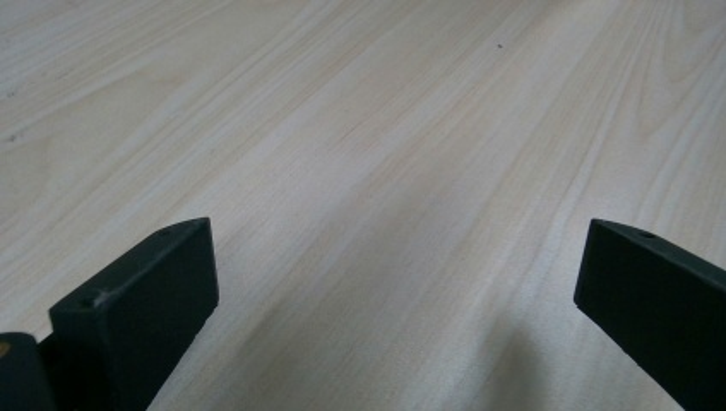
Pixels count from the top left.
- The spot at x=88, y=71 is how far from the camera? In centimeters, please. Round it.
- It's roughly 16 cm from the lens.
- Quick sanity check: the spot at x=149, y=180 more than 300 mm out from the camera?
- No
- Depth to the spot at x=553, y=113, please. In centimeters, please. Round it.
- About 16 cm from the camera.
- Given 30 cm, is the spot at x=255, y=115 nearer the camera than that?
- Yes
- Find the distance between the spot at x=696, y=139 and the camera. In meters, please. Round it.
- I'd say 0.15 m.
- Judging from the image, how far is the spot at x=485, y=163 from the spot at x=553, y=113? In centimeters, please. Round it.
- Close to 4 cm.
